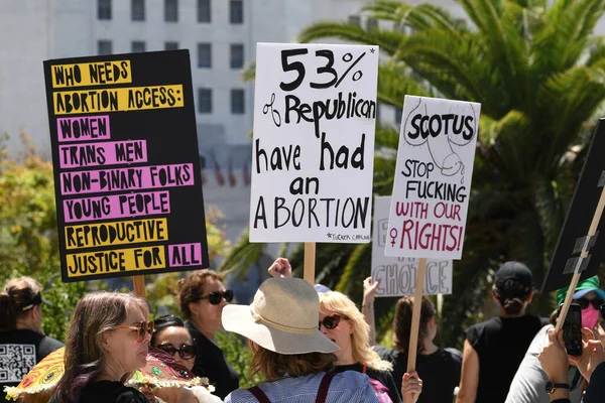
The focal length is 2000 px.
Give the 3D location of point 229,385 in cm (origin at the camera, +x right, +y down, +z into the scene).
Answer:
(-40, 102, 1107)

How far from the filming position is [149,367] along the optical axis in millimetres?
7700

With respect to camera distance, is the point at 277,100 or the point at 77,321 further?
the point at 277,100

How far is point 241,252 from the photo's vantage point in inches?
1183

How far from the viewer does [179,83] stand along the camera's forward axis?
10707mm

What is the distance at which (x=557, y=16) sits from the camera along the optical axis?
89.0 feet

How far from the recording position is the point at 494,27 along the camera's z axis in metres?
26.7

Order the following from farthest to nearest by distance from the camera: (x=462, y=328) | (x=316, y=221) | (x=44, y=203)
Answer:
1. (x=44, y=203)
2. (x=462, y=328)
3. (x=316, y=221)

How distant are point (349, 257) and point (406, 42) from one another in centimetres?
328

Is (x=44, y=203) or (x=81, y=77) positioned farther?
(x=44, y=203)

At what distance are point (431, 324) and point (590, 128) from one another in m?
14.9

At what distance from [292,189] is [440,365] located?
2141 mm

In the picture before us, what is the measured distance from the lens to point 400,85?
2698 cm

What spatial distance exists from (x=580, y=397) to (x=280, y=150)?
1.98 meters

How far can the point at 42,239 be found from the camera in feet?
176

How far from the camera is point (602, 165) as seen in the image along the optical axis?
9119mm

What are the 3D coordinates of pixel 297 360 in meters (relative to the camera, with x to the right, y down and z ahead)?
(-0.02, 0.58, 7.29)

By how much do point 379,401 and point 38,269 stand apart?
41.5 metres

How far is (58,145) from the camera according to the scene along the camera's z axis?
35.4 feet

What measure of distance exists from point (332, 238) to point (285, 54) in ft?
3.24

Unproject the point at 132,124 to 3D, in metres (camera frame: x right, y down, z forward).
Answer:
(-0.91, -0.41, 10.74)

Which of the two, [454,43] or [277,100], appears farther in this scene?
[454,43]

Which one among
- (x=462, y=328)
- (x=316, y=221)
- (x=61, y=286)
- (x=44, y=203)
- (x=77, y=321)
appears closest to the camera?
(x=77, y=321)
